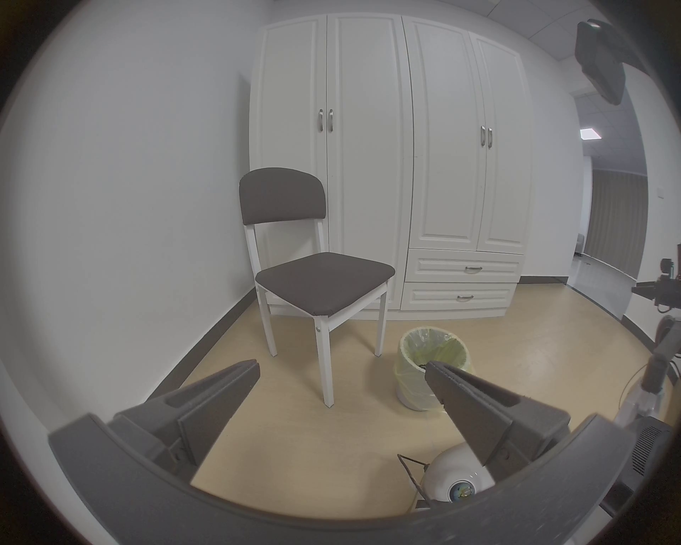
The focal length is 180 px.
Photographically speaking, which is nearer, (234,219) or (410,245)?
(410,245)

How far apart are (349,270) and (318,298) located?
0.205 metres

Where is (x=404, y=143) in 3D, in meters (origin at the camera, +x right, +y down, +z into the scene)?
(0.294, -0.592, 0.707)

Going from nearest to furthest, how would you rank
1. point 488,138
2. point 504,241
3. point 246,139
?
point 488,138, point 504,241, point 246,139

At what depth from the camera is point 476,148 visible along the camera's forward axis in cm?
66.5

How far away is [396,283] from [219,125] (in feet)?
4.412

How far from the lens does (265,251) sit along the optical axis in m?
0.954

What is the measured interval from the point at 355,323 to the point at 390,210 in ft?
2.127

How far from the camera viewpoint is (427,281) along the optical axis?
94.4 centimetres

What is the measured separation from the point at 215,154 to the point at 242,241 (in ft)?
1.850

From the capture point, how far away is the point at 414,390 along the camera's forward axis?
0.458m

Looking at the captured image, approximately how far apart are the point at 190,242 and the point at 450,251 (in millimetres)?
1281

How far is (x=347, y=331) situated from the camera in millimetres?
981

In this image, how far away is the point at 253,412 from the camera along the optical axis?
0.525m

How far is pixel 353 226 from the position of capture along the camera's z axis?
875mm

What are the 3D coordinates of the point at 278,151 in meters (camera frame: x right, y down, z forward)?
(-0.296, -0.587, 0.760)

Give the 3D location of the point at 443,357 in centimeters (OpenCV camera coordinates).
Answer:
(37.0, 30.2, 57.2)

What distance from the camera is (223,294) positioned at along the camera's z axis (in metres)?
0.956

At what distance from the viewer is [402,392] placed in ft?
1.757

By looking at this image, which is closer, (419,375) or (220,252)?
(419,375)

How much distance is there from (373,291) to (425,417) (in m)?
0.491

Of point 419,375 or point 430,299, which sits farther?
point 430,299

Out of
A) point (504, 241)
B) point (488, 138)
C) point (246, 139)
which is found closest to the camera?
point (488, 138)
